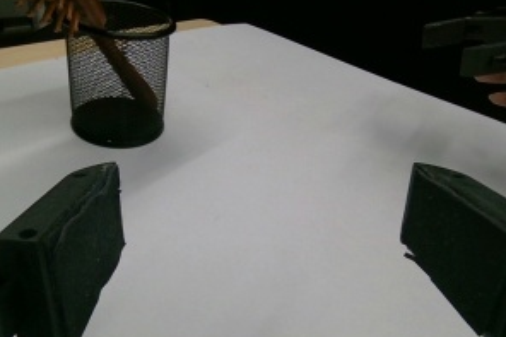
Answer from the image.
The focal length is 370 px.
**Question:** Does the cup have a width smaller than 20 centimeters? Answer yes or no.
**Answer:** Yes

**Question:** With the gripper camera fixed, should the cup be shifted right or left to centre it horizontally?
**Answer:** Right

